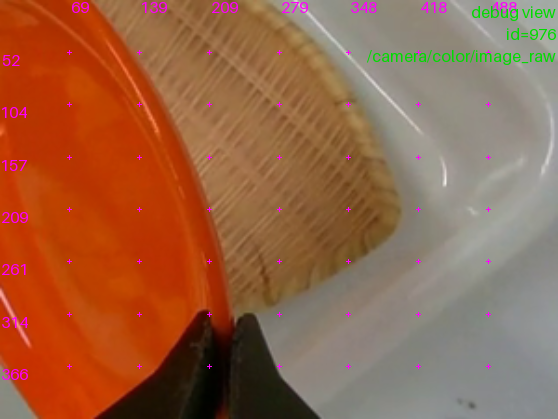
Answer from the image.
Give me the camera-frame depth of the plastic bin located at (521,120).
around 25.2 centimeters
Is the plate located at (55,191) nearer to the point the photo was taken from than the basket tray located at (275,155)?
yep
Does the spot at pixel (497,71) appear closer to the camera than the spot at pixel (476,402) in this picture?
yep
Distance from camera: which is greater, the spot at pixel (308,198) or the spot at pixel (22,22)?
the spot at pixel (308,198)
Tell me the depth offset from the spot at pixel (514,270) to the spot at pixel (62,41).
around -19.0 centimeters
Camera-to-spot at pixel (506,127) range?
around 26.0 centimeters
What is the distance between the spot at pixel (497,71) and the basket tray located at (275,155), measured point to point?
around 14.0 centimeters
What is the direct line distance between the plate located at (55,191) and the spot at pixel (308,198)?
around 17.7 centimeters
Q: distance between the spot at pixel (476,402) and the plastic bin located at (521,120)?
around 17.7 centimeters
